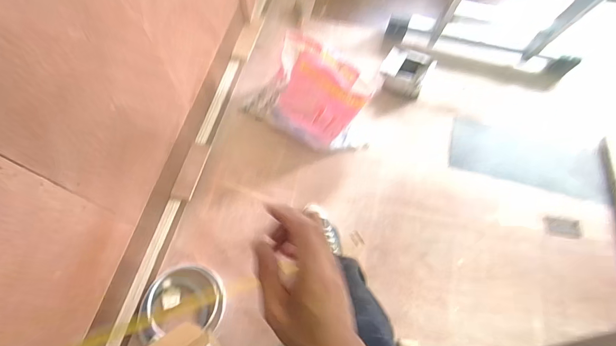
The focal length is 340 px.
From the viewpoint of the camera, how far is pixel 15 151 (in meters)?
0.488

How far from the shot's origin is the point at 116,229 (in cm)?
76.9

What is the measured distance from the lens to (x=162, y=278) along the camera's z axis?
3.042ft

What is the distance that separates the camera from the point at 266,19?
1.310 meters

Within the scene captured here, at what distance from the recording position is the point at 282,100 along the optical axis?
1.044 m

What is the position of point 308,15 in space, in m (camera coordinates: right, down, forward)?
(0.003, -0.620, 1.343)

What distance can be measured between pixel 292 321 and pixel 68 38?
542 millimetres

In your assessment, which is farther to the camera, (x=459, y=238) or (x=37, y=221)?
(x=459, y=238)

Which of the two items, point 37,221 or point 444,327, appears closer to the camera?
point 37,221

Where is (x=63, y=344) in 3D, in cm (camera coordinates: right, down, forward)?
(-49.0, 34.3, 68.2)

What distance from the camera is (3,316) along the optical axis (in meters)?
0.530

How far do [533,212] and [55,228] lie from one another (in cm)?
121.9

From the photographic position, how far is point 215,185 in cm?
104.5

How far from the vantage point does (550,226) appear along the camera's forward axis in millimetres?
1016

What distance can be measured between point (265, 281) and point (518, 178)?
1.077 meters

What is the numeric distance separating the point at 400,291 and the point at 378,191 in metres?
0.291

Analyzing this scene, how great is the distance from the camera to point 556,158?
1101 mm

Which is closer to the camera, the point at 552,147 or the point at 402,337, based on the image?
the point at 402,337

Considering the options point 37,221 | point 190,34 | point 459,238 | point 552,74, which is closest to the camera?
point 37,221

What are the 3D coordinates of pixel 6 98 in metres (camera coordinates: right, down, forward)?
(-0.408, -0.101, 0.461)

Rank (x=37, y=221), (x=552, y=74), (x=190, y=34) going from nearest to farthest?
(x=37, y=221), (x=190, y=34), (x=552, y=74)

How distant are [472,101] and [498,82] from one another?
0.435 ft

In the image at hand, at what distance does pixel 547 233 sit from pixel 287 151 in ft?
2.690
